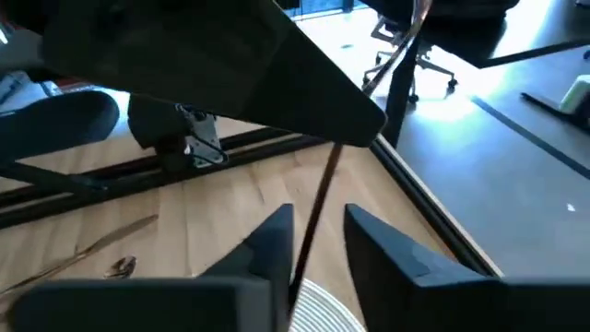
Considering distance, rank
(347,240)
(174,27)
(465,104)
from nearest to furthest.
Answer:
(174,27), (347,240), (465,104)

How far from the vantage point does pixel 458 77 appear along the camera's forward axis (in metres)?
2.279

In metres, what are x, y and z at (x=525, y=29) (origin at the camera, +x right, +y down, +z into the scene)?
(0.656, -0.395, 0.845)

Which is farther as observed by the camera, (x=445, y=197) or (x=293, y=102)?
(x=445, y=197)

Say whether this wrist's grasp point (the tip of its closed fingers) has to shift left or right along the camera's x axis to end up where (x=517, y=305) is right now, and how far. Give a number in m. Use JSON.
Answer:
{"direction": "right", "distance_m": 0.016}

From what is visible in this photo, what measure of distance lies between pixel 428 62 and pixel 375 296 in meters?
2.559

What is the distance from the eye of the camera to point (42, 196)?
1.718ft

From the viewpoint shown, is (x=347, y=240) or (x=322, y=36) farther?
(x=322, y=36)

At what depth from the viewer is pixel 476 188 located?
1494 millimetres

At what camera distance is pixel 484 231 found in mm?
1317

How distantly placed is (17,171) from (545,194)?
75.57 inches

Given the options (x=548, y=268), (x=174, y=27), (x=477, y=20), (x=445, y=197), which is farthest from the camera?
(x=445, y=197)

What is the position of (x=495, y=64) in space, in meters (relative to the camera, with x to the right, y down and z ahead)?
(0.500, -0.259, 0.743)

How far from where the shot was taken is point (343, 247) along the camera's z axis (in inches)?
17.53

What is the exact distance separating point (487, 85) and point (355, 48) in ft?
3.669

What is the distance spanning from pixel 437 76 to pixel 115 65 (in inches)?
102.78

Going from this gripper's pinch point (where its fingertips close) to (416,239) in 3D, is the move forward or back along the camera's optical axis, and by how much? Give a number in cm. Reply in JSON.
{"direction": "forward", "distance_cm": 33.9}

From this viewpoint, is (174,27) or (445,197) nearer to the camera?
(174,27)

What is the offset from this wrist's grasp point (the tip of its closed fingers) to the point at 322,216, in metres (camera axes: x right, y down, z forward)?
(0.032, 0.060, 0.375)

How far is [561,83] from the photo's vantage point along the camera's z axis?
214.8 cm

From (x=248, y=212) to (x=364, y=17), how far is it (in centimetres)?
337.9

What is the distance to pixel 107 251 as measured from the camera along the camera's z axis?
1.498ft

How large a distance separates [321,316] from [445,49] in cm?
75.1

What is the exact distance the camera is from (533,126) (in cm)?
182.4

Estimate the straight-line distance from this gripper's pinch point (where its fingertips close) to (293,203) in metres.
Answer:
0.401

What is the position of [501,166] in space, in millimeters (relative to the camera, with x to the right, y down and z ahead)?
(1103, -7, 1598)

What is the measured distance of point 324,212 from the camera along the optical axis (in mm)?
493
